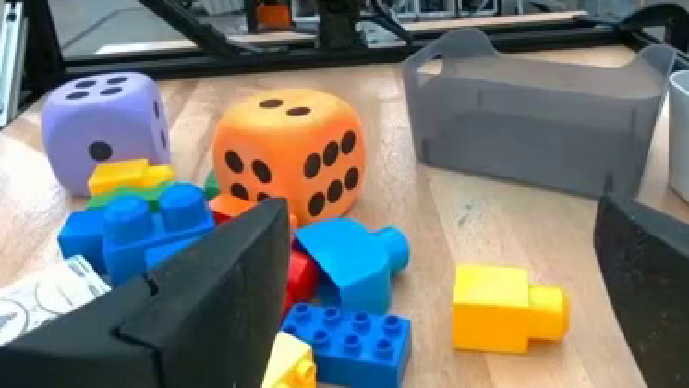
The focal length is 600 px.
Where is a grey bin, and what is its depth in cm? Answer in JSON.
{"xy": [534, 122], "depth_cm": 42.5}
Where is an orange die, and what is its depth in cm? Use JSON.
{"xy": [289, 145], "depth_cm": 38.0}
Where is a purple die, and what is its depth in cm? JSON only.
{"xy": [104, 124], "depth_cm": 45.0}
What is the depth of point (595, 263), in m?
0.37
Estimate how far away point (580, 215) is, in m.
0.42
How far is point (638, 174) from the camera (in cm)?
42.8
